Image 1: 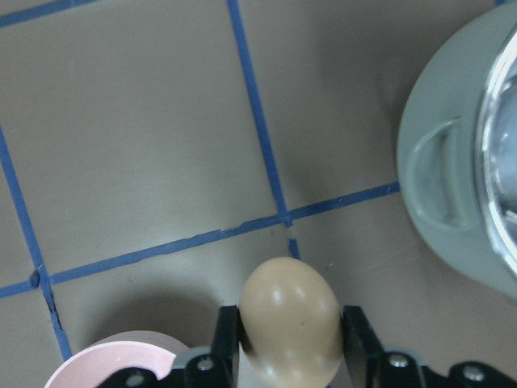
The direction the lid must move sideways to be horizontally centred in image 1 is left.
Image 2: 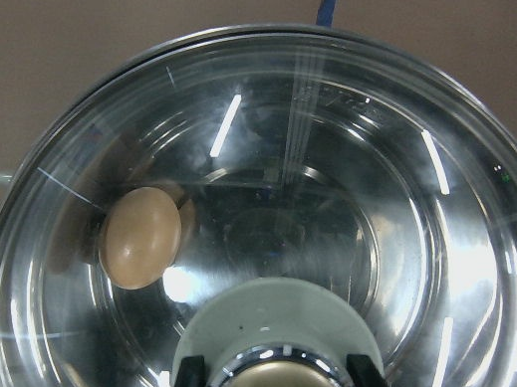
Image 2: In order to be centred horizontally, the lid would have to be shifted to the left.
